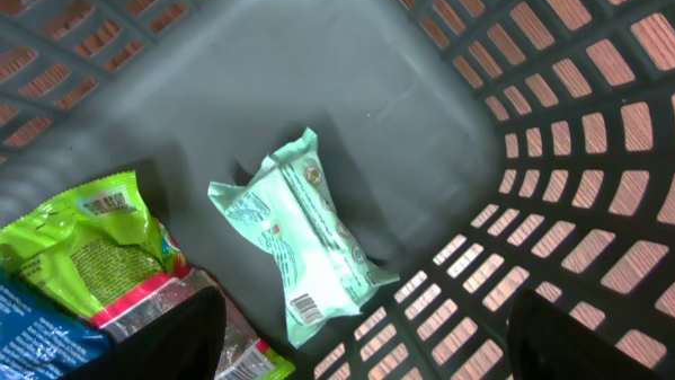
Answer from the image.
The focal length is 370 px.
State the lateral offset of the green packet at 278,211 with respect to the gripper tips. Reply in plain English. 2.0 inches left to line up with the green packet at 278,211.
In the tool frame, what's the up-or-down component of the offset to the blue packet at 49,344 from the tool axis? Reply in plain English. A correction of 4.3 inches down.
Sideways adjustment for the blue packet at 49,344? Reply in plain English. Looks like 7.2 inches left.
